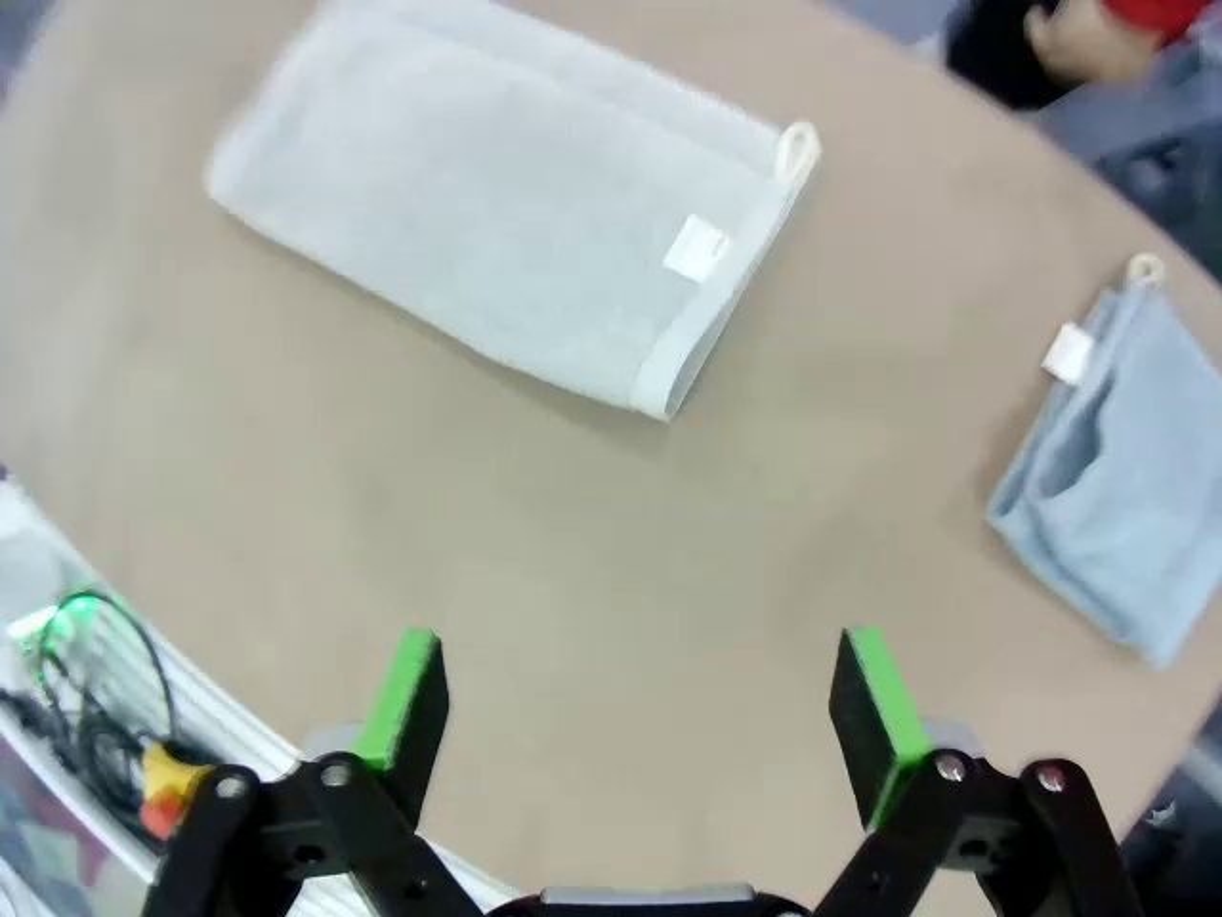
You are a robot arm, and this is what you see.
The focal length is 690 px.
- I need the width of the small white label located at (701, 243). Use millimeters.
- Edge to edge, the small white label located at (701, 243) spans 26 millimeters.
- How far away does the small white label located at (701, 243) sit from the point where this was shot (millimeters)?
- The small white label located at (701, 243) sits 362 millimeters from the camera.
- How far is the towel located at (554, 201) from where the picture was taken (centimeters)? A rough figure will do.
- The towel located at (554, 201) lies at roughly 37 centimeters from the camera.
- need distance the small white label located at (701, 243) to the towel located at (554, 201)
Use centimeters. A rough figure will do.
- A straight line from the small white label located at (701, 243) to the towel located at (554, 201) would be 9 centimeters long.
